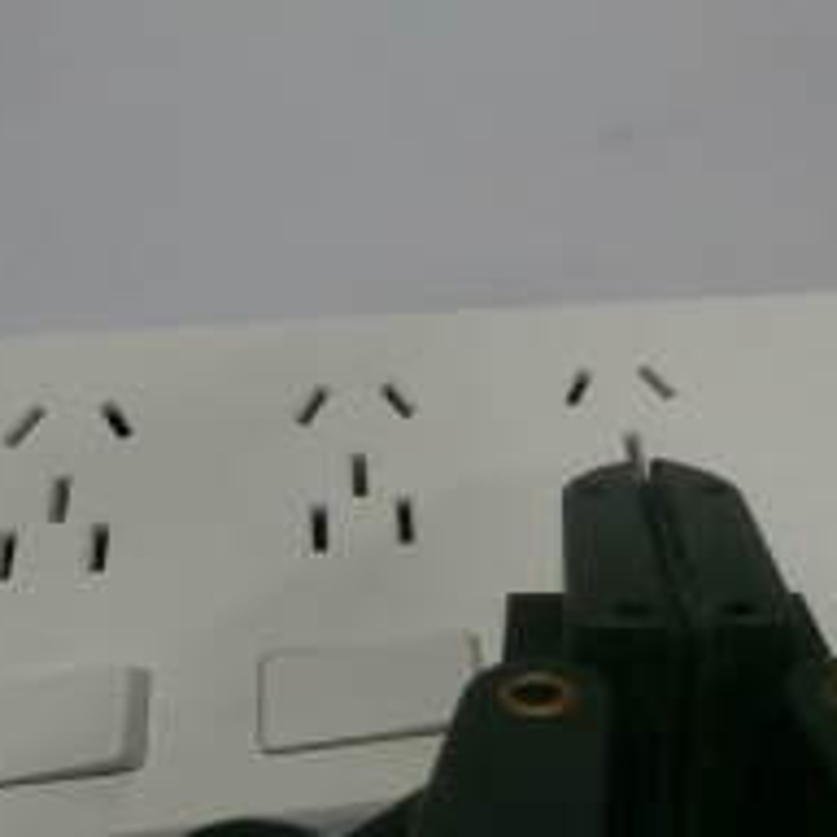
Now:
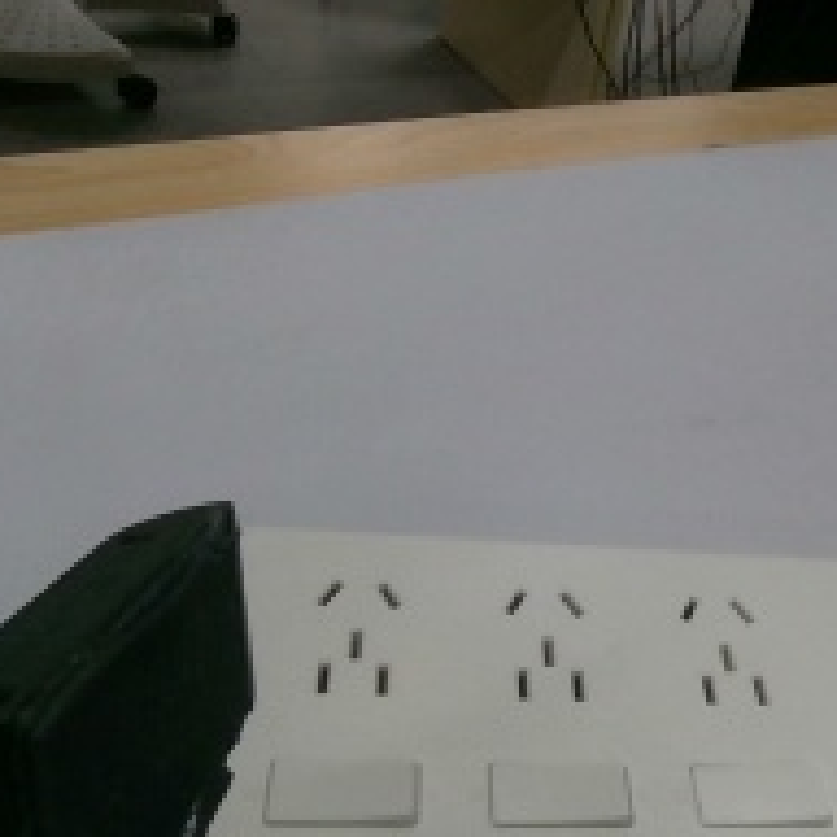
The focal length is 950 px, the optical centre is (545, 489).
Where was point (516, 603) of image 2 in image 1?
[313, 408]
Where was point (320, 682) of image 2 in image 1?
[0, 562]
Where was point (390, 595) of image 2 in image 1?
[117, 418]
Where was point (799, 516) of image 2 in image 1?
[752, 246]
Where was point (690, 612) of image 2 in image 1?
[579, 391]
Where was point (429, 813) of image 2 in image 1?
[160, 745]
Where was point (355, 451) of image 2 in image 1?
[121, 226]
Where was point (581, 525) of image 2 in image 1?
[444, 291]
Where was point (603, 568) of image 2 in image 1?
[448, 343]
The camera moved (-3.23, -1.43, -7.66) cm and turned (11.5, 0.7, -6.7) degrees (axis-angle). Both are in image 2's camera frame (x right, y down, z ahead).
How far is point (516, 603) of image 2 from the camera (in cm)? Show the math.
In image 1: (313, 408)
Lens distortion: small
Corrected for the turn = (313, 408) rotated by (-11.5, -0.7, 6.7) degrees = (300, 572)
Parallax in x = 300 - 516 = -216 px
Pixels from centre = 300 - 545 = -245 px
Depth = (focal length * move right - pixels from centre * move ahead) / parallax = (950 * (-3.23) - (-245) * (-7.66)) / (-216) = (-3068.5 - 1876.7) / (-216) = -4945.2 / (-216) = 22.9 cm
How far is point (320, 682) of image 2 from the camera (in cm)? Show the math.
In image 1: (0, 562)
Lens distortion: small
Corrected for the turn = (0, 562) rotated by (-11.5, -0.7, 6.7) degrees = (-48, 692)
Parallax in x = -48 - 320 = -368 px
Pixels from centre = -48 - 545 = -593 px
Depth = (focal length * move right - pixels from centre * move ahead) / parallax = (950 * (-3.23) - (-593) * (-7.66)) / (-368) = (-3068.5 - 4542.38) / (-368) = -7610.88 / (-368) = 20.7 cm
